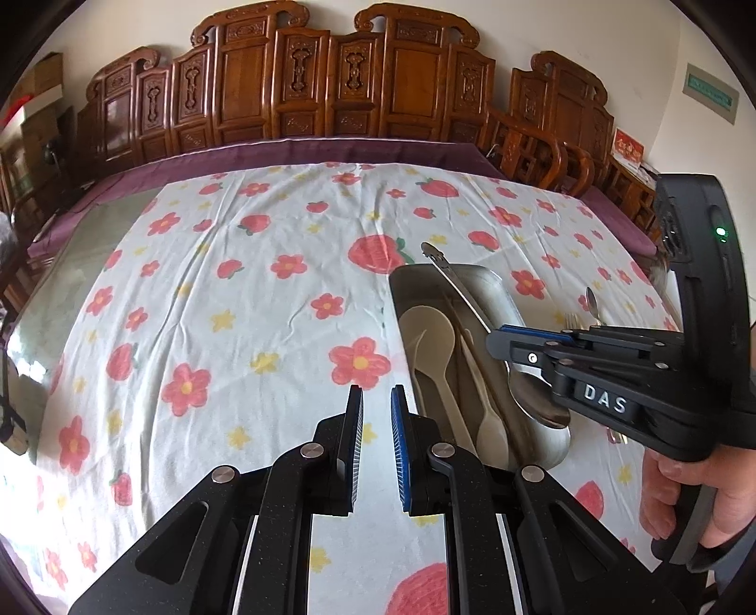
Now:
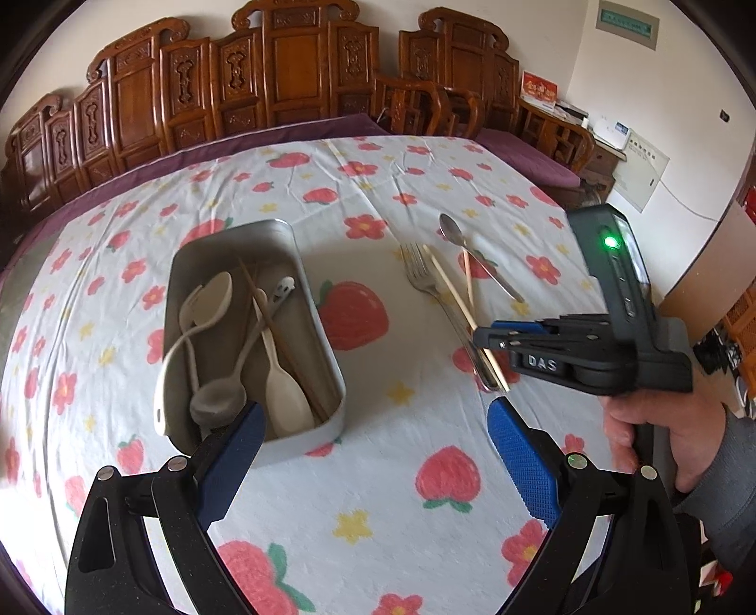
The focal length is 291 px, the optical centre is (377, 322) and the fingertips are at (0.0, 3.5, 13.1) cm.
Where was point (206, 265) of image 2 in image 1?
[411, 293]
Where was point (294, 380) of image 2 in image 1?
[506, 424]
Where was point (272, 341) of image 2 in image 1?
[484, 386]
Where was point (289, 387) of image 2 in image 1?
[501, 431]
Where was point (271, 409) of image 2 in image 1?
[486, 448]
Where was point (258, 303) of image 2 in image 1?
[468, 344]
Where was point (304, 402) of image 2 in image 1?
[510, 444]
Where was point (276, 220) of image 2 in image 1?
[485, 269]
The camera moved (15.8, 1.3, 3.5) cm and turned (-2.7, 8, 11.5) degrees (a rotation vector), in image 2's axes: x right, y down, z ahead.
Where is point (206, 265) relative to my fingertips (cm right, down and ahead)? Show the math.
In image 1: (411, 293)
Lens distortion: too large to triangulate
Depth by eye ≈ 25.2 cm
Right of the camera ≈ -17.2 cm
Down from the camera ≈ -5.7 cm
Offset = (right, down, depth) - fingertips = (-17.2, -5.7, 25.2) - (0.0, 3.5, 13.1) = (-17.2, -9.2, 12.1) cm
Between the fingers? no
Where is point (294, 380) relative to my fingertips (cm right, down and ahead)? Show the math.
In image 1: (506, 424)
Lens distortion: too large to triangulate
Depth by eye ≈ 20.8 cm
Right of the camera ≈ -6.2 cm
Down from the camera ≈ 4.4 cm
Offset = (right, down, depth) - fingertips = (-6.2, 4.4, 20.8) - (0.0, 3.5, 13.1) = (-6.2, 0.9, 7.7) cm
Between the fingers? no
